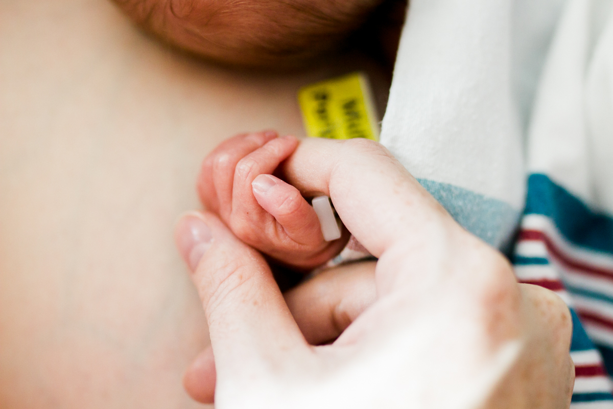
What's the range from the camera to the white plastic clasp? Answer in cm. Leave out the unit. 16.0
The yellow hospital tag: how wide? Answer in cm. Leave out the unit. 2.5
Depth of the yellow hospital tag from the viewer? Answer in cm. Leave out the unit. 20.5
